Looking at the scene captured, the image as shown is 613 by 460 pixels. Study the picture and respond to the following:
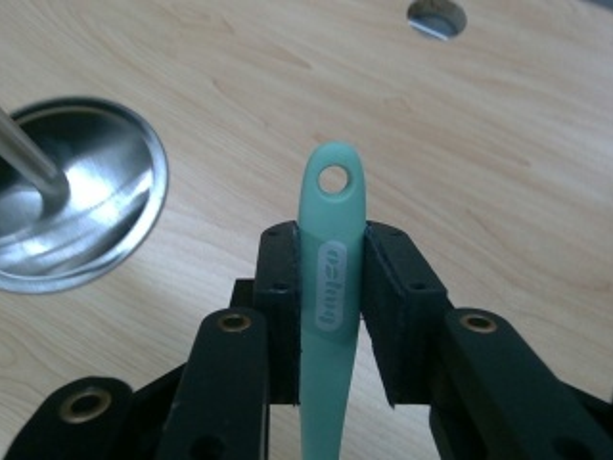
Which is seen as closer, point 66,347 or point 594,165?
point 66,347

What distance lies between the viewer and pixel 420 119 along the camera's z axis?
1.018ft

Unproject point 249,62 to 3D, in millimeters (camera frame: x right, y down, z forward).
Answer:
(-45, -132, 325)

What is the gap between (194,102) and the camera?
308 millimetres

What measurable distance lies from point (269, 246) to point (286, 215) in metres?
0.185

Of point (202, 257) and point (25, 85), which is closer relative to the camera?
point (202, 257)

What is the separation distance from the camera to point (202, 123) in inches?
11.86

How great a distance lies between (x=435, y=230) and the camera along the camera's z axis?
277mm

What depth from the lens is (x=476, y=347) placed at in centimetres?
6.4

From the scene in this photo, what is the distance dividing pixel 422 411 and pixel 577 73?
288 mm

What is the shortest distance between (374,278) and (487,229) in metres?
0.215

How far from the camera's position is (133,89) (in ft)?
1.017

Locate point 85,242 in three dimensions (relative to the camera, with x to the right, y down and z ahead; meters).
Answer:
(-0.142, 0.008, 0.262)

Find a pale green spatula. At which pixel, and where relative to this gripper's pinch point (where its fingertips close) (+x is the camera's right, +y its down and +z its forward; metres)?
(330,288), offset (0.000, 0.008, -0.012)

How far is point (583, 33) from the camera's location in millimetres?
351

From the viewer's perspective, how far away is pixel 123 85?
0.311 m

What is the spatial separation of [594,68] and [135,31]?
37.0 centimetres

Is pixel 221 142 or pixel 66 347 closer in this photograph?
pixel 66 347
